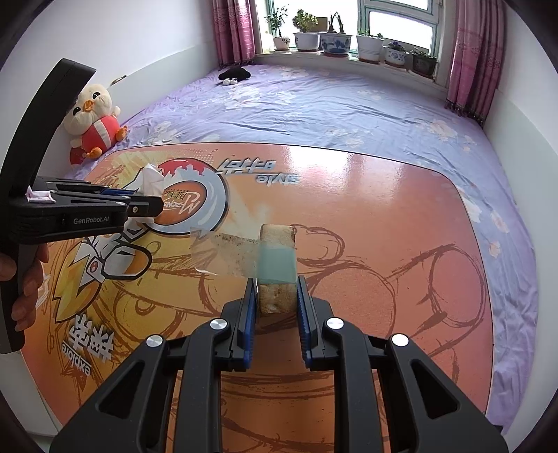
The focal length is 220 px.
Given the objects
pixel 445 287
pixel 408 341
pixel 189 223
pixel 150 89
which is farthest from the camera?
pixel 150 89

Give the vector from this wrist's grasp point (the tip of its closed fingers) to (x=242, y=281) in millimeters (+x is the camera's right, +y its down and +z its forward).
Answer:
(-25, -3, 6)

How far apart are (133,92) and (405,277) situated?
5.364 feet

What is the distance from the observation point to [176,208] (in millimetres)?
183

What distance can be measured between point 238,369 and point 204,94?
4.878 feet

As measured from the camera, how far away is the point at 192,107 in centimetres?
100.1

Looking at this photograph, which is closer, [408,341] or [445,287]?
[408,341]

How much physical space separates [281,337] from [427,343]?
92 millimetres

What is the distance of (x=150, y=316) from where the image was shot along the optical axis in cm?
12.0

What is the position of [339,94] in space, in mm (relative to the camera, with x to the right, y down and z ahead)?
(329, -729, 958)

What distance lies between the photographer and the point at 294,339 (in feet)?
0.358

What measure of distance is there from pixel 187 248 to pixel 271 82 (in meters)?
1.358

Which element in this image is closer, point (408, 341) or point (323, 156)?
point (408, 341)

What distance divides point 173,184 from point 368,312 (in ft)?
0.704

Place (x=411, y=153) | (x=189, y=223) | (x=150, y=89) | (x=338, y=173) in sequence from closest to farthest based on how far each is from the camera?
(x=189, y=223), (x=338, y=173), (x=411, y=153), (x=150, y=89)

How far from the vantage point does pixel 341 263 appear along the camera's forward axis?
13.7 centimetres

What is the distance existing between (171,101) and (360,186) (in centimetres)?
148.8

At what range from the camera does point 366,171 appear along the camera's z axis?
0.196m

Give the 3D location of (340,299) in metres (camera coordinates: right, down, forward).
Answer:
(0.037, 0.042, 0.122)

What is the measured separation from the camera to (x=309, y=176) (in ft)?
0.643

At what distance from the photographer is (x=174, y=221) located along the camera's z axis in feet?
0.569

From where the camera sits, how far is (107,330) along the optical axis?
0.110 m

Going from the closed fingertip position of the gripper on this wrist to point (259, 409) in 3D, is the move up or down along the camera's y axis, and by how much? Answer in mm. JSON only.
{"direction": "down", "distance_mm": 60}

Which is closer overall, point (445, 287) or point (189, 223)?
point (445, 287)

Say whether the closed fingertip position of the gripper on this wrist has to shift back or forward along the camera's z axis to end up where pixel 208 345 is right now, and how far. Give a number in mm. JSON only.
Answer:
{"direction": "back", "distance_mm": 67}

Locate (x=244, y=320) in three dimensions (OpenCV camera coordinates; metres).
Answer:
(-0.013, 0.035, 0.077)

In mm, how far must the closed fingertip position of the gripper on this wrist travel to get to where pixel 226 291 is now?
35
